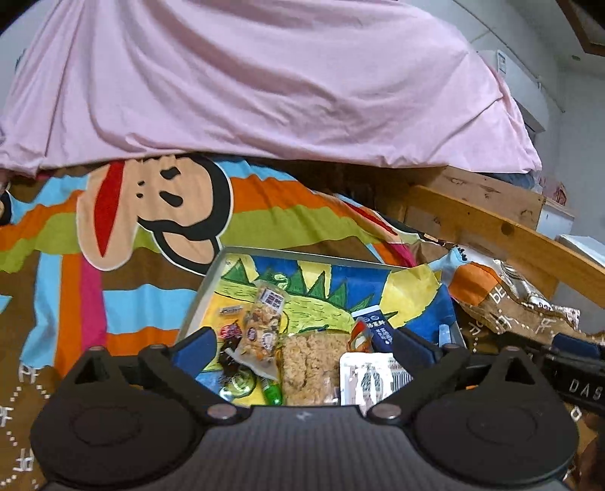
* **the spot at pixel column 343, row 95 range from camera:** 51 cm
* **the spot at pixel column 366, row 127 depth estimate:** 56 cm
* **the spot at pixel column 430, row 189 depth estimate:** 61 cm
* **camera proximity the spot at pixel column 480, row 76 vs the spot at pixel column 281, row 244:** the spot at pixel column 281, row 244
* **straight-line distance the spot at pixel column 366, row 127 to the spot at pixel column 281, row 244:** 33 cm
